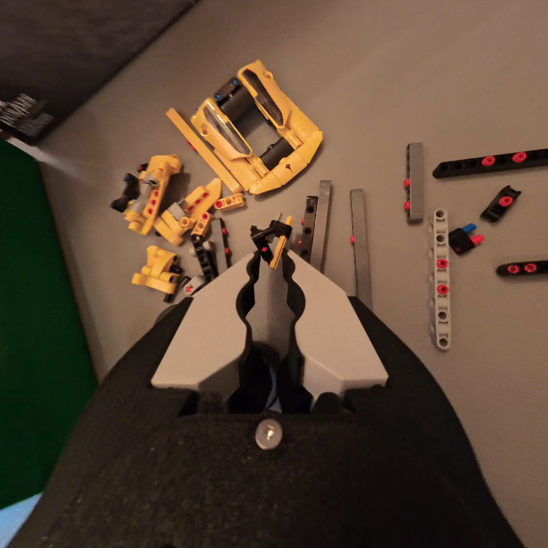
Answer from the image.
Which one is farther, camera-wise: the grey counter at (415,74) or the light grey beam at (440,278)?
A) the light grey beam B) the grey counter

B)

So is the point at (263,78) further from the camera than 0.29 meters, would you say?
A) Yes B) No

B)

